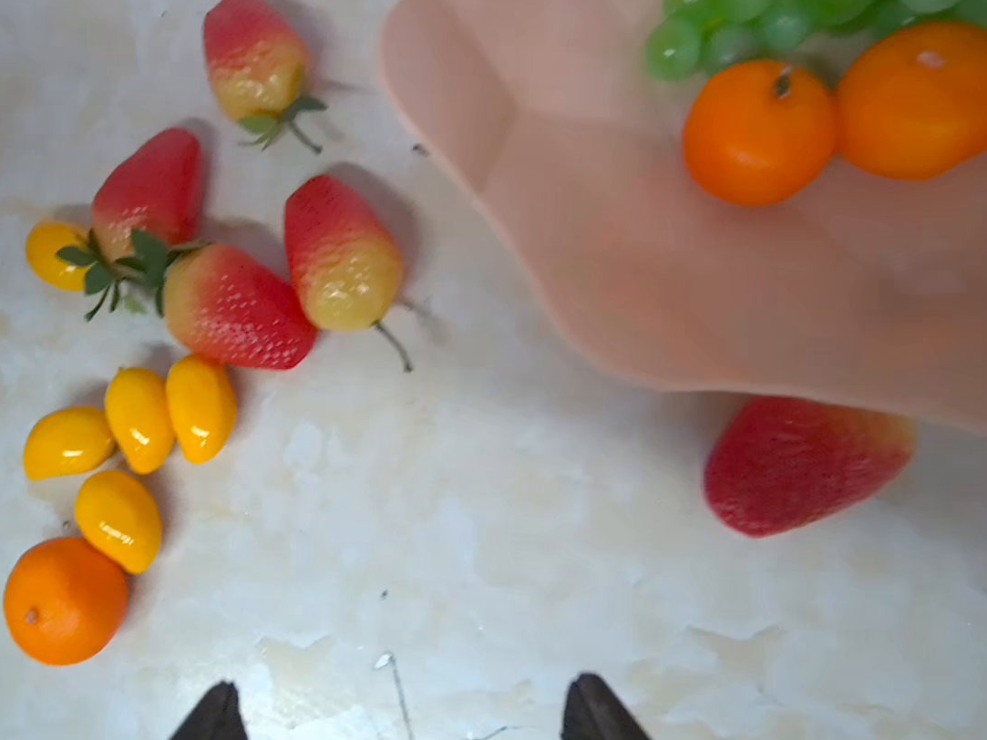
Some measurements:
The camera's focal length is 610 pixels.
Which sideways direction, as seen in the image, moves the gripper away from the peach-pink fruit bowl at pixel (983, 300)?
left
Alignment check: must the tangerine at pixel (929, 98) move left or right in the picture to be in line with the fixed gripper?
left
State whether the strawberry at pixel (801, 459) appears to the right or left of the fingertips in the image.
right
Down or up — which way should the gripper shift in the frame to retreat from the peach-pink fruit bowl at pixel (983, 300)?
down
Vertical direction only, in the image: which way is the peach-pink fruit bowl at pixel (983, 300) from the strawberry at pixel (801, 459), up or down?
up
